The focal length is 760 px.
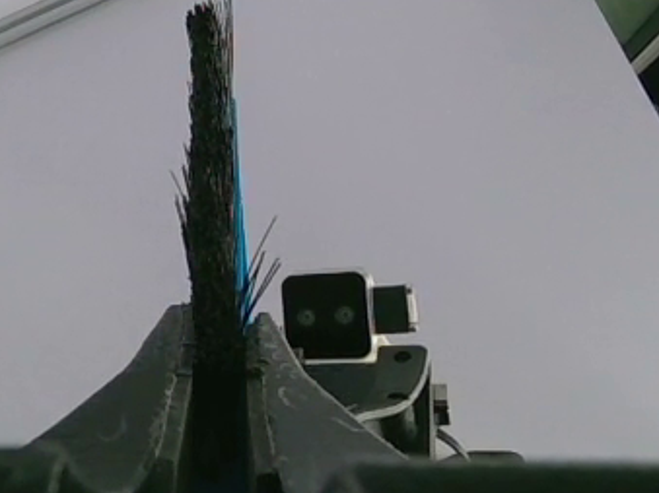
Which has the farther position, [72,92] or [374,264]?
[72,92]

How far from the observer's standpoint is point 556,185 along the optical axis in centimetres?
90.3

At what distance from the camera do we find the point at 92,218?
93.3cm

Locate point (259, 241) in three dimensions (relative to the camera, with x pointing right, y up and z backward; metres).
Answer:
(-0.086, 0.006, -0.908)

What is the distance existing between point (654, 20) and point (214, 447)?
2741mm

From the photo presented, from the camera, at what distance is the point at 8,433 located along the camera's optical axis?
89.6 cm

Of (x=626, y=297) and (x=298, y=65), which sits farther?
(x=298, y=65)

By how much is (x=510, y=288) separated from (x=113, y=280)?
470 millimetres

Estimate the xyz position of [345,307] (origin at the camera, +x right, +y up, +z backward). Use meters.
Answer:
(0.006, -0.028, -0.353)

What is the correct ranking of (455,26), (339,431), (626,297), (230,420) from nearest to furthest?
(339,431) → (230,420) → (626,297) → (455,26)

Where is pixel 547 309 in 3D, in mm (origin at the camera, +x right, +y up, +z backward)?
(238, -70, -883)

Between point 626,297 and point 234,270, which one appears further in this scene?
point 626,297

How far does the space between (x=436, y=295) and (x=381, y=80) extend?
0.880 feet

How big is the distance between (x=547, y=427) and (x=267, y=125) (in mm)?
471

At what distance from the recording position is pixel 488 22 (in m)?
0.935

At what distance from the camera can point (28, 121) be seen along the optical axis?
95.4 centimetres

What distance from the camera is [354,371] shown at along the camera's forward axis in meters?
0.316

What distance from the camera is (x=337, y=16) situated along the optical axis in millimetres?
948

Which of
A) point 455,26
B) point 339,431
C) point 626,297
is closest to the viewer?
point 339,431

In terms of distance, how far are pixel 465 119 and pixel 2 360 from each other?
2.096 ft

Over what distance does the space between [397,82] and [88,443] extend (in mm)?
887

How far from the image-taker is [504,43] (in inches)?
36.63

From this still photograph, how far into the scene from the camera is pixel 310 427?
0.288ft
